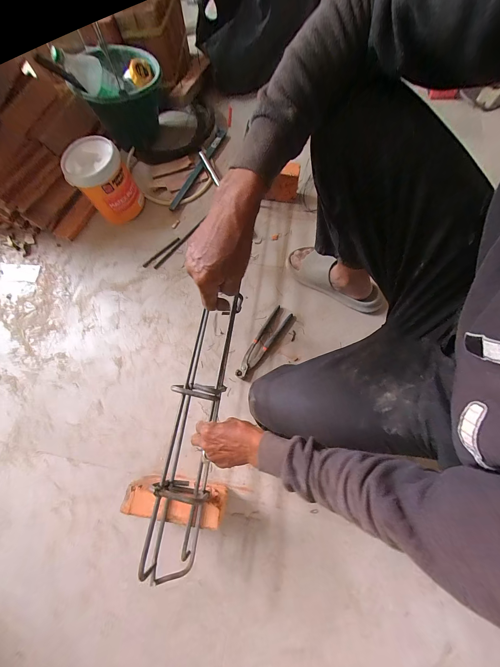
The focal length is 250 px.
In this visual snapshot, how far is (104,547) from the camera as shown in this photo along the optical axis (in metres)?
0.520

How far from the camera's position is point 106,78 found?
2.168 ft

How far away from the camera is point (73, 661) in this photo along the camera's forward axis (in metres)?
0.469

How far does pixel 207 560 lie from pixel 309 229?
2.822 ft

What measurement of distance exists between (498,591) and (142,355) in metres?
0.676

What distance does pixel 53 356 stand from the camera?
65.6 centimetres

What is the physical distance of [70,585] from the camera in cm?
50.5

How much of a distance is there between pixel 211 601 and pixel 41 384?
2.059 ft

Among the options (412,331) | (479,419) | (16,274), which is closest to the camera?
(479,419)

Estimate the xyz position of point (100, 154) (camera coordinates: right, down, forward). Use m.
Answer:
(-0.402, -0.479, 0.658)

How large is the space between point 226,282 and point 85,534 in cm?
63.9

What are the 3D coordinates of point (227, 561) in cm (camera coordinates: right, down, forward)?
(-4.6, 46.9, 50.6)

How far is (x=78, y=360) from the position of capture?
64.8 cm

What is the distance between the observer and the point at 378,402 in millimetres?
369

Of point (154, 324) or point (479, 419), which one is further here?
point (154, 324)

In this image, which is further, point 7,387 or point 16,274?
point 16,274

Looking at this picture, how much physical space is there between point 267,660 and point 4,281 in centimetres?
111.5

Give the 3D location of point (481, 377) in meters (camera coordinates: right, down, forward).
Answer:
(0.194, 0.037, 0.205)

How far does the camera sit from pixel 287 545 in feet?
1.689

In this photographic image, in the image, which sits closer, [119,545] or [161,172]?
[119,545]

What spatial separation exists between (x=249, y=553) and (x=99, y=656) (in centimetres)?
32.8

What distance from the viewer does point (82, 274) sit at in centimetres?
73.3

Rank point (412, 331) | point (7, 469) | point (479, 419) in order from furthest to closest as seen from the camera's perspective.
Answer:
point (7, 469)
point (412, 331)
point (479, 419)
